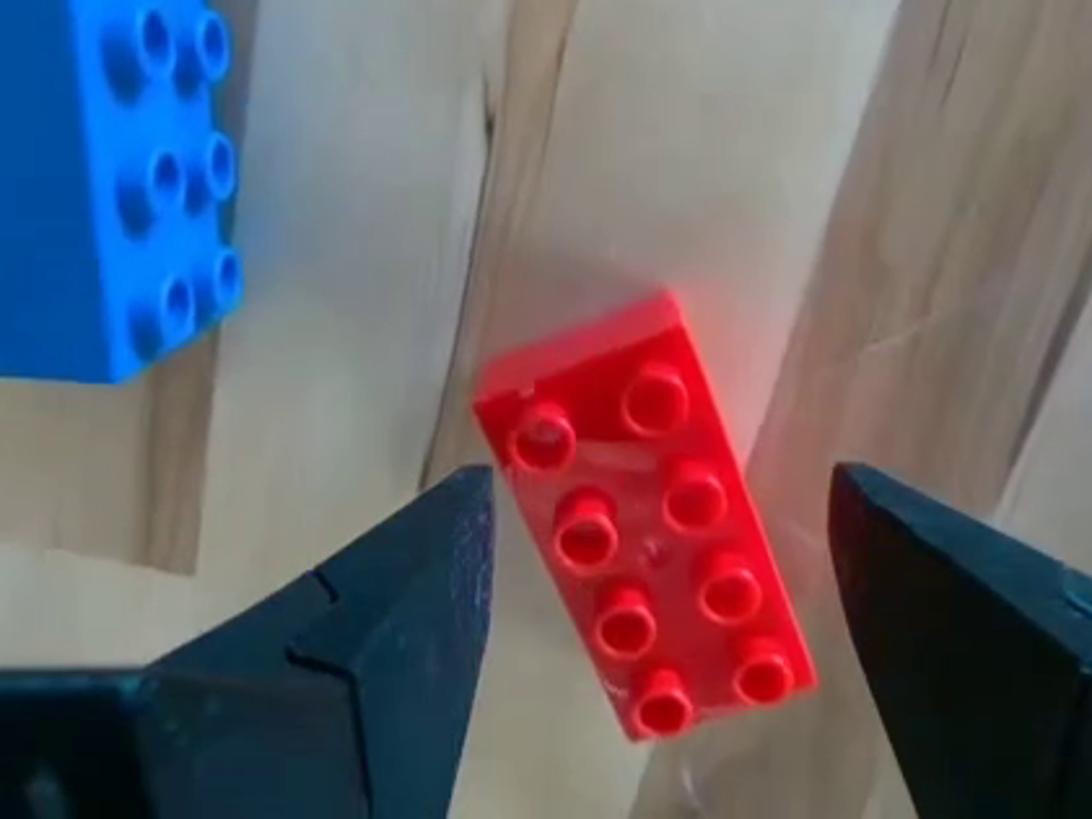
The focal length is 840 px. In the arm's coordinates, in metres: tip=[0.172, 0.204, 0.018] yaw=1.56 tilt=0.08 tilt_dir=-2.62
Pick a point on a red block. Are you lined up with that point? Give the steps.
Red block: at (641, 514)
Going straight down, the gripper lands at: (669, 467)
Offset right in the image: about -0.004 m
Offset up in the image: about -0.008 m
Image right, in the arm's axes = (cos(yaw), sin(yaw)) = (cos(1.56), sin(1.56)) = (0.011, 1.000)
Image up, in the arm's axes = (-sin(yaw), cos(yaw)) = (-1.000, 0.011)
Move = offset right * image right + offset up * image up = -0.004 * (0.011, 1.000) + (-0.008) * (-1.000, 0.011) = (0.008, -0.004) m
New position = tip + move = (0.172, 0.204) + (0.008, -0.004) = (0.180, 0.200) m
Length of the move = sqrt(0.008^2 + (-0.004)^2) = 0.009 m
Lined up (within 0.02 m)? 0.009 < 0.02, so yes
